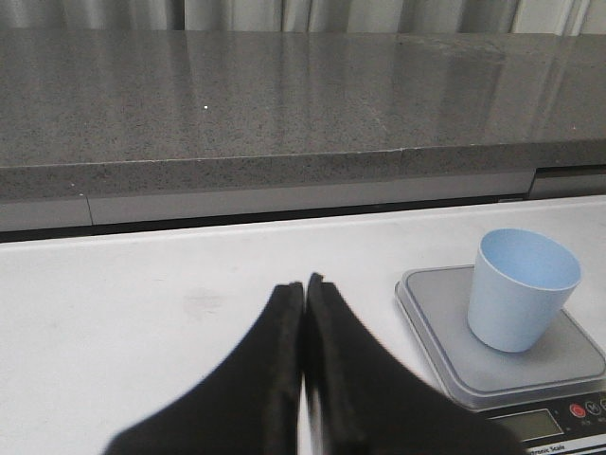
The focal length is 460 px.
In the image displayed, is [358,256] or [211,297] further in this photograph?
[358,256]

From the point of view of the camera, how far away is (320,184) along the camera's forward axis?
0.585 meters

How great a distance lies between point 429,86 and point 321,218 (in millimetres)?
340

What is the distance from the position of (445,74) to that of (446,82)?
2.13 inches

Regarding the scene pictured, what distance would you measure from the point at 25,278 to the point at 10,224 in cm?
8.3

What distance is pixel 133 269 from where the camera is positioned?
19.88 inches

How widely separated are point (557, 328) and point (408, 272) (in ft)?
0.451

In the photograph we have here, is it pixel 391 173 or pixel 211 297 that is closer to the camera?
pixel 211 297

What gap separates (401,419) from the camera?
63 millimetres

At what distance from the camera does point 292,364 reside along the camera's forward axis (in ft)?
0.276

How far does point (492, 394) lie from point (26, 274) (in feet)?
1.509

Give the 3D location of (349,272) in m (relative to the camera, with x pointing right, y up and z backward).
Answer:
(0.052, -0.074, -0.520)

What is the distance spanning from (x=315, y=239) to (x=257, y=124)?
0.173 meters

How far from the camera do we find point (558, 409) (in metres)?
0.368

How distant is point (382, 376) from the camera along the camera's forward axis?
0.249 ft

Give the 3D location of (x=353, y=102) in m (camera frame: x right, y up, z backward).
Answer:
(0.076, 0.157, -0.704)

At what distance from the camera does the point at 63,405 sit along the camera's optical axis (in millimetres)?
368

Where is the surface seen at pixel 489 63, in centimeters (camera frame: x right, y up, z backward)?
(37.2, 28.8, -94.0)

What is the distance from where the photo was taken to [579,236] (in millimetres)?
605

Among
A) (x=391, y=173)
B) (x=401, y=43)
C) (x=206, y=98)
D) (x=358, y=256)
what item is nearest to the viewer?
(x=358, y=256)

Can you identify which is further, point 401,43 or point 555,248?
point 401,43

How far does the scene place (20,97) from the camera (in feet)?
2.120

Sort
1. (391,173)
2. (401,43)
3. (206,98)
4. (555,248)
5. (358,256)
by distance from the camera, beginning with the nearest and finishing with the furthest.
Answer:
1. (555,248)
2. (358,256)
3. (391,173)
4. (206,98)
5. (401,43)
